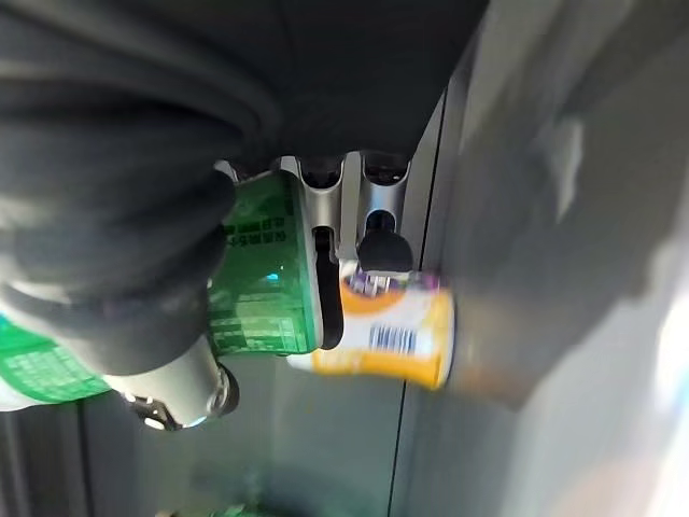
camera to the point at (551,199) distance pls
Around 13.4 centimetres.
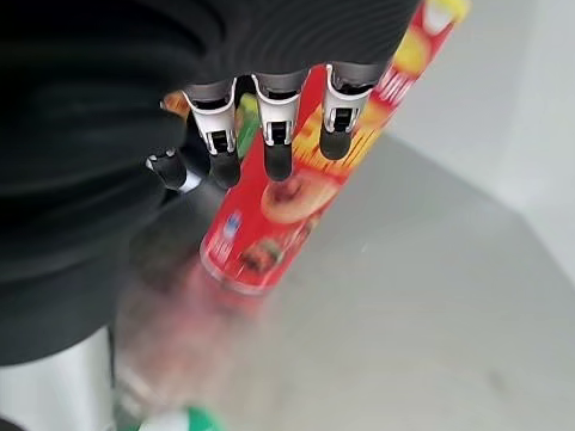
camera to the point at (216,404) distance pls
Around 19.9 centimetres.
